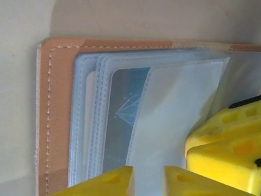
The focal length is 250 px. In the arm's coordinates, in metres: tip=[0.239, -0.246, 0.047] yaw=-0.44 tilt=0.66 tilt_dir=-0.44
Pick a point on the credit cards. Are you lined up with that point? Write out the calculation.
Credit cards: pixel (125, 114)
Spot straight below the gripper: (114, 145)
Offset right in the picture ≈ 0.007 m
Offset up in the picture ≈ 0.013 m
Picture right, in the arm's axes = (cos(yaw), sin(yaw)) = (cos(-0.44), sin(-0.44)) = (0.905, -0.426)
Picture up, in the arm's axes = (-sin(yaw), cos(yaw)) = (0.426, 0.905)
Move = offset right × picture right + offset up × picture up = 0.007 × (0.905, -0.426) + 0.013 × (0.426, 0.905) = (0.012, 0.009) m
Target = tip + move = (0.239, -0.246) + (0.012, 0.009) = (0.251, -0.237) m
Distance to move = √(0.012² + 0.009²) = 0.015 m
Lined up (within 0.02 m)? 0.015 < 0.02, so yes
